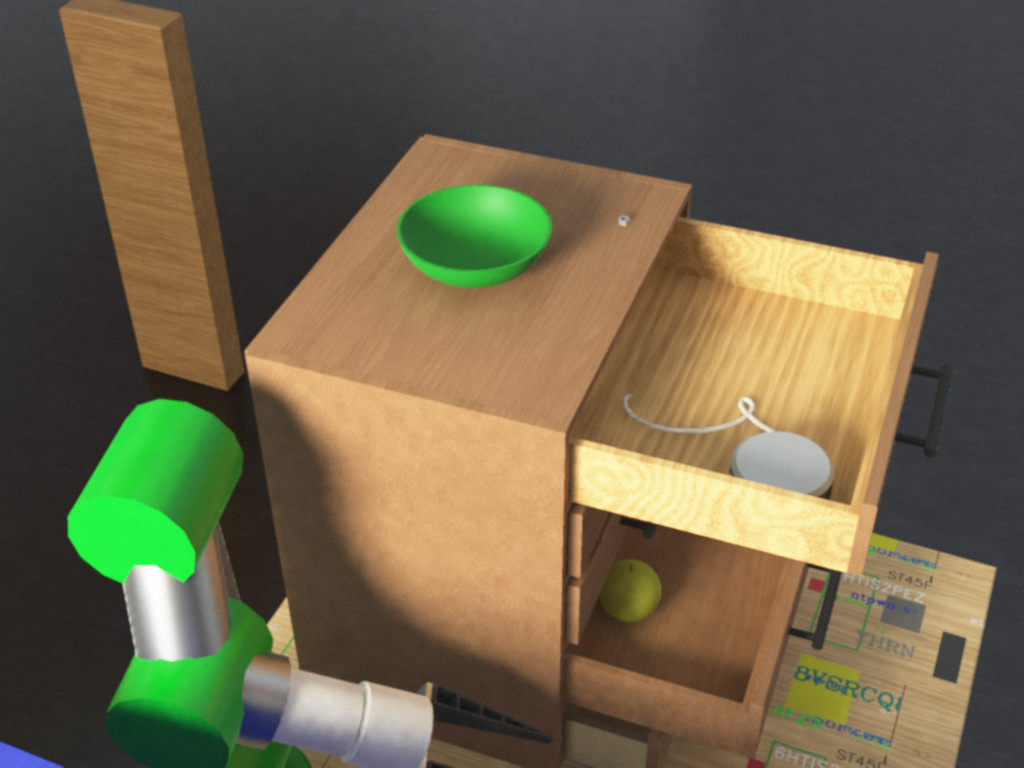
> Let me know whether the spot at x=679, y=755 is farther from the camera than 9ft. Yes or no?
no
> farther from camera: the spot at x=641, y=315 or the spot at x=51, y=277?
the spot at x=51, y=277
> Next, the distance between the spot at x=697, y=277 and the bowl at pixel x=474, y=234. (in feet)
0.8ft
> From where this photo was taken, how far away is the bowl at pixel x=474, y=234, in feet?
4.3ft
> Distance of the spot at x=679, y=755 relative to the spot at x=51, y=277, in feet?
7.6ft
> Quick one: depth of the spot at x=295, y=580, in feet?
4.5ft
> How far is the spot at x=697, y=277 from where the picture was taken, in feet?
4.6ft
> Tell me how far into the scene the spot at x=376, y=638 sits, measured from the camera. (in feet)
4.5ft
